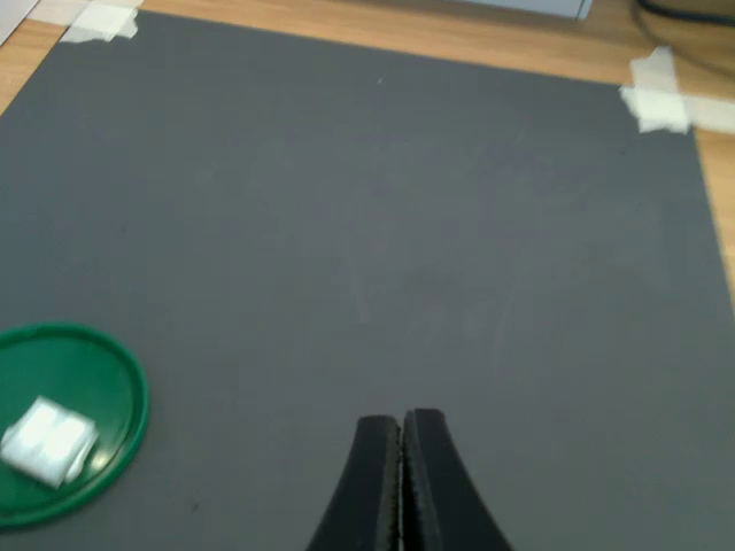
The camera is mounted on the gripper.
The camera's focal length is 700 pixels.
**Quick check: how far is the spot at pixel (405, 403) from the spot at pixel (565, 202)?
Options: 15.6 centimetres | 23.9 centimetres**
15.6 centimetres

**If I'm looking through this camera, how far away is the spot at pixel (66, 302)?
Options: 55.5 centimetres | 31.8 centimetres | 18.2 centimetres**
31.8 centimetres

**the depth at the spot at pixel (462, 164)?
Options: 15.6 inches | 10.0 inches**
15.6 inches

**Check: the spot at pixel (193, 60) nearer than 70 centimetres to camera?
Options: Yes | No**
Yes

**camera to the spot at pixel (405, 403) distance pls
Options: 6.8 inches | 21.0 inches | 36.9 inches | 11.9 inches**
11.9 inches

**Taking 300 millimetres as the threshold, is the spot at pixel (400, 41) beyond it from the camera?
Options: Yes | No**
Yes

